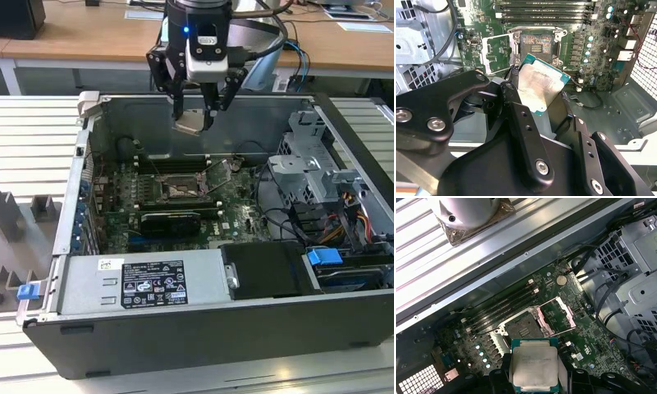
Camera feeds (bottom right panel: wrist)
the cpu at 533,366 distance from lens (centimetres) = 15.3
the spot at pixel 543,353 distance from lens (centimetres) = 15.4
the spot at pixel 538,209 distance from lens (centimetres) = 35.9
